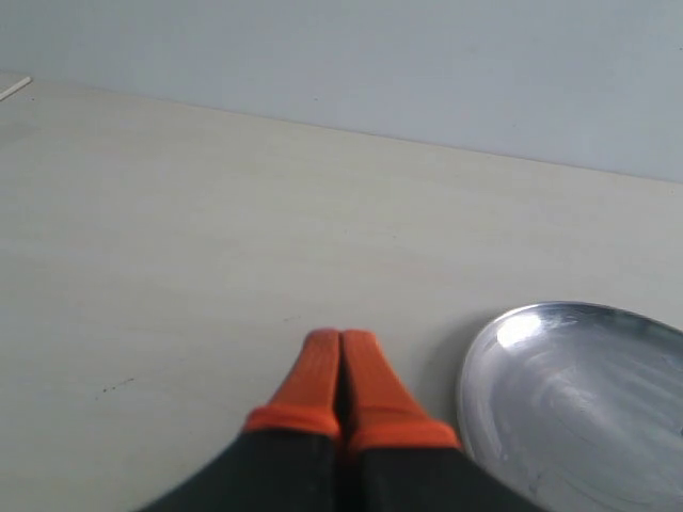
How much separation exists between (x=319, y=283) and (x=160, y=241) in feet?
0.44

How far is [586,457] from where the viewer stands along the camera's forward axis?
31.7 centimetres

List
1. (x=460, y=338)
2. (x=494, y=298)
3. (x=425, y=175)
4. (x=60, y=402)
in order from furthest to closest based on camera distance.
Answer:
(x=425, y=175) → (x=494, y=298) → (x=460, y=338) → (x=60, y=402)

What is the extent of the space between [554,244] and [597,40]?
25.5 centimetres

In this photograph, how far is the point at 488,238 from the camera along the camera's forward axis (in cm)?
50.7

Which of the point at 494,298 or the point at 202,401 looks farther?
the point at 494,298

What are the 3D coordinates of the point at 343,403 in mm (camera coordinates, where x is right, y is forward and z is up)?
(1, 100, -33)

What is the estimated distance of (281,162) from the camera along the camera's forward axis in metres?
0.57

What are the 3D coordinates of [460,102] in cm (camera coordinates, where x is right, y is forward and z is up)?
(14.8, 64.5, 15.8)

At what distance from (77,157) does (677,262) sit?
1.955 feet

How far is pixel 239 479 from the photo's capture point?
0.209 feet

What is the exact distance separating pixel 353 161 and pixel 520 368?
1.022 ft

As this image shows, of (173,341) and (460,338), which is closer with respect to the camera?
(173,341)

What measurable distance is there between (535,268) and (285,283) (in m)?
0.23

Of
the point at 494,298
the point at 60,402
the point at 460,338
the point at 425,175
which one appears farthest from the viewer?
the point at 425,175

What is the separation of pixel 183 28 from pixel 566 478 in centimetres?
56.8

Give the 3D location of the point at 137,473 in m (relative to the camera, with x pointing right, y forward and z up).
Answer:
(-0.103, 0.270, -0.122)

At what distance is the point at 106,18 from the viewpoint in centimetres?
59.9

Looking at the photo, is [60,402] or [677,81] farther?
[677,81]

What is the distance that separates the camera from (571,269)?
0.49 meters

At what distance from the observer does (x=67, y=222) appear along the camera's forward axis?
428 millimetres

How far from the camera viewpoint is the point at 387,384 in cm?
9.2

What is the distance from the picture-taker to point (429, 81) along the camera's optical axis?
24.86 inches
